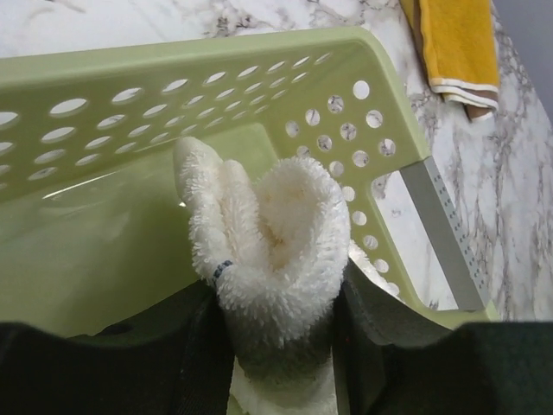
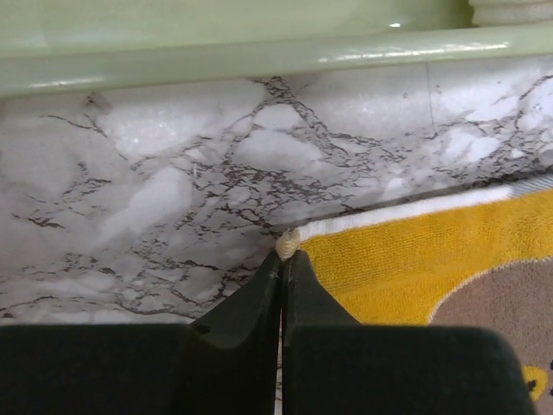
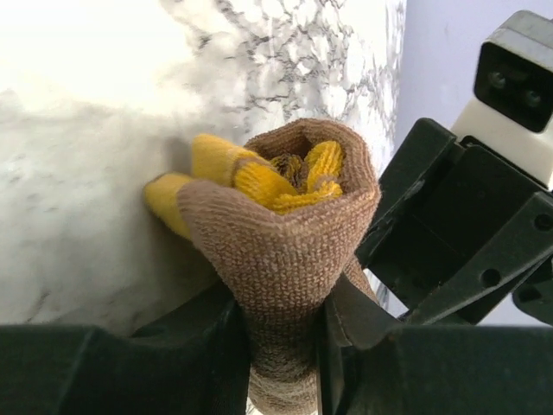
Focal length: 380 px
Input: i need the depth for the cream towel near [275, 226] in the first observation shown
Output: It's roughly 114 mm from the lens.
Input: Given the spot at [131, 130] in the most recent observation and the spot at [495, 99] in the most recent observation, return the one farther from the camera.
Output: I'd go with the spot at [495, 99] in the most recent observation.
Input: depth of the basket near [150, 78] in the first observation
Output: About 107 mm from the camera.
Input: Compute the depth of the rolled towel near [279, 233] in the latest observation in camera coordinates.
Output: Looks like 82 mm.
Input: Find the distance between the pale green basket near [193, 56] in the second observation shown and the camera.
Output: That's 129 mm.
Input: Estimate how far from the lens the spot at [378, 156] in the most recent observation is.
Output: About 527 mm.
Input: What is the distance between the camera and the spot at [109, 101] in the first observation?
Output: About 108 mm from the camera.
